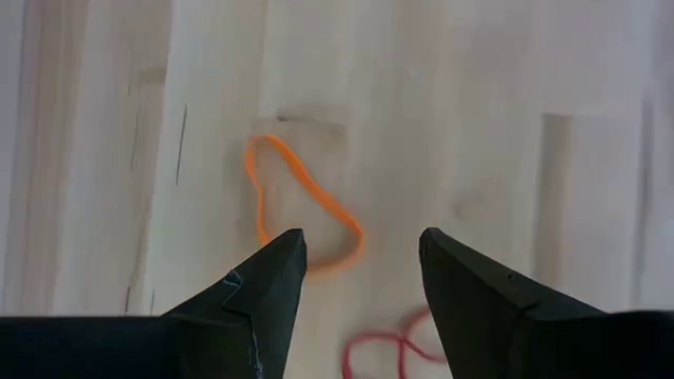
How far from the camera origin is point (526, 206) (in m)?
0.151

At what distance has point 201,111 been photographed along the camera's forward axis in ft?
0.530

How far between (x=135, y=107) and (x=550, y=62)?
0.194 metres

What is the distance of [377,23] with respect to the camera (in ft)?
0.517

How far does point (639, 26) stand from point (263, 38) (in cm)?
16.9

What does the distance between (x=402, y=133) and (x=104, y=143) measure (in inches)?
5.59

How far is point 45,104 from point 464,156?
202mm

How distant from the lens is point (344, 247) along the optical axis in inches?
6.12

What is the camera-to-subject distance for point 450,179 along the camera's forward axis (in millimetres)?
154

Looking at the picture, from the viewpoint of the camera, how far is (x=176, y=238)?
16.0 centimetres

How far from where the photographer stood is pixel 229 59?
161 mm

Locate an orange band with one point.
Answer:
[303, 205]

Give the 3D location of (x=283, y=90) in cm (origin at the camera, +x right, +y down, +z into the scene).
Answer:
(-2.4, -4.6, 15.9)

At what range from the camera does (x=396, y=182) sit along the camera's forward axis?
15.5cm

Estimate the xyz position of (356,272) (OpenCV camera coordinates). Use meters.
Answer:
(0.010, 0.038, 0.155)
